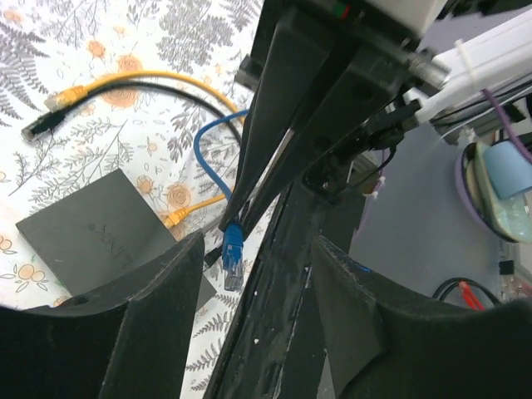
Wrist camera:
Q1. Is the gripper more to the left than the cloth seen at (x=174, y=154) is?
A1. Nope

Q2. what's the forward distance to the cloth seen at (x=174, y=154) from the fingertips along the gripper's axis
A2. 20.6 cm

